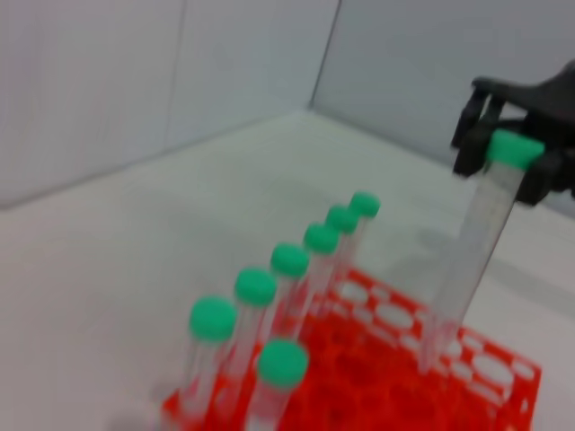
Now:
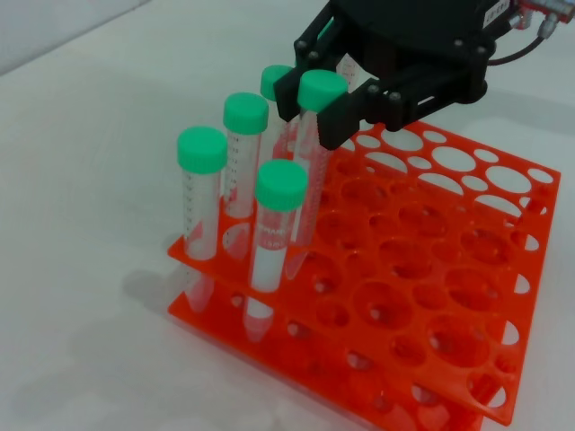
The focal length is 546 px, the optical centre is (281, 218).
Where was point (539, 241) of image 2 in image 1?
out of view
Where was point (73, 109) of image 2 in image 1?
[89, 244]
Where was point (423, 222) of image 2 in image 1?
[409, 403]
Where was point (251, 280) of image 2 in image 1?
out of view
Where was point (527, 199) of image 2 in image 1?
[509, 391]
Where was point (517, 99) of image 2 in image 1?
[503, 282]
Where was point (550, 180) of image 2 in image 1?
[531, 374]
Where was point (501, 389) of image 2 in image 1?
out of view
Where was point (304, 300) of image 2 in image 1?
out of view
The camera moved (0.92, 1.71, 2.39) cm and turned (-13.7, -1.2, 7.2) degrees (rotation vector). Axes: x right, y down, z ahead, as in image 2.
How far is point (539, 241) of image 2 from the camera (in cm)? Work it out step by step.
Same point in image 1: out of view, so can't triangulate
Depth ≈ 30.6 cm
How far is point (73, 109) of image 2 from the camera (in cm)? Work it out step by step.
Same point in image 1: (89, 244)
Lens distortion: small
Without the rotation = (89, 244) rotated by (13.7, 1.2, -7.2) degrees = (96, 136)
Disparity in y = 136 - 109 = 27 px
Pixels from centre = 136 - 218 = -82 px
Depth = (focal length · move down - pixels from centre · move ahead) / disparity = (546 · 1.71 - (-82) · 2.39) / 27 = (933.66 - (-195.98)) / 27 = 1129.64 / 27 = 41.8 cm
